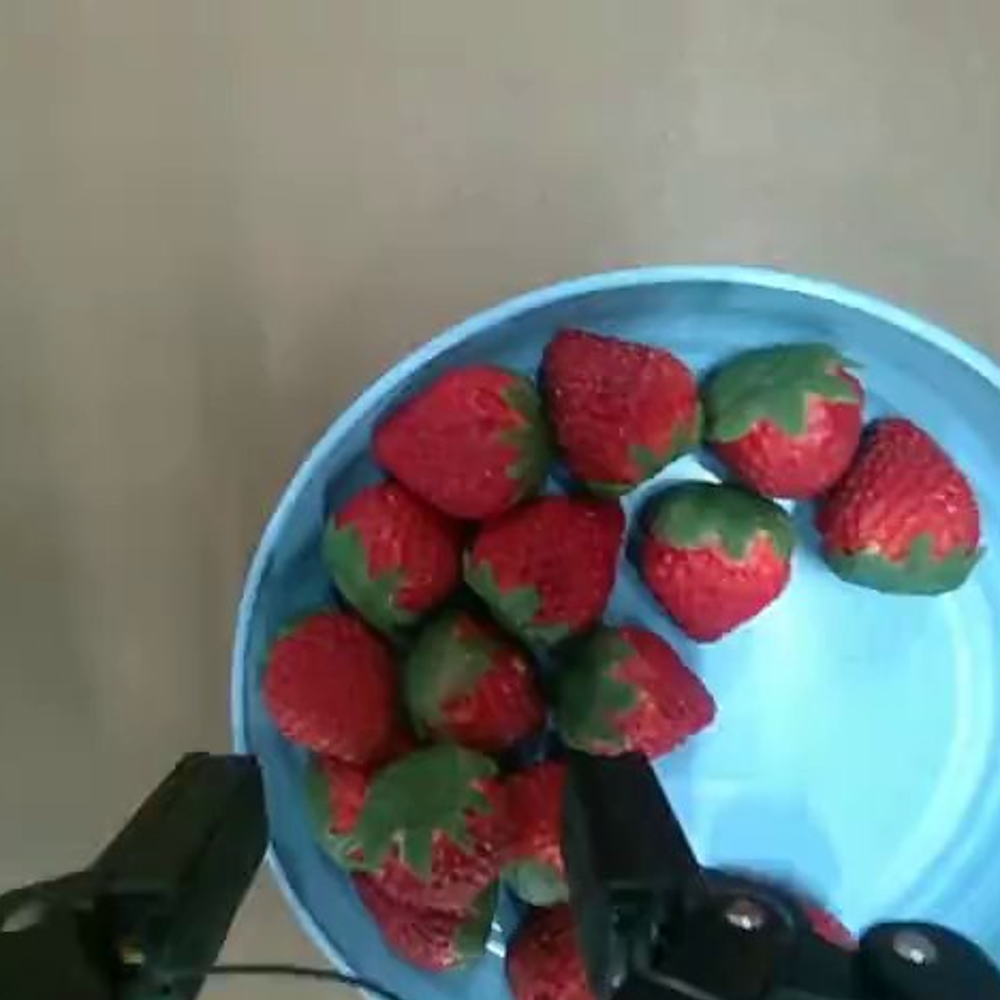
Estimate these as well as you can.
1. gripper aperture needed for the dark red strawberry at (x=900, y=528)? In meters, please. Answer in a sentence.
The physical width of the dark red strawberry at (x=900, y=528) comes out to 0.029 m.
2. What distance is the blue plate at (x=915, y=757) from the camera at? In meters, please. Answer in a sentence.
Seen from the camera, the blue plate at (x=915, y=757) lies at a depth of 0.192 m.
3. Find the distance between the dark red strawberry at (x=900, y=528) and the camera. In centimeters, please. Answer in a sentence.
The camera sees the dark red strawberry at (x=900, y=528) at a depth of 15.8 cm.
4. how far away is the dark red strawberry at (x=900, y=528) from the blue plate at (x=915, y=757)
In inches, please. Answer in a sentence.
The dark red strawberry at (x=900, y=528) lies at a distance from the blue plate at (x=915, y=757) of about 2.6 in.
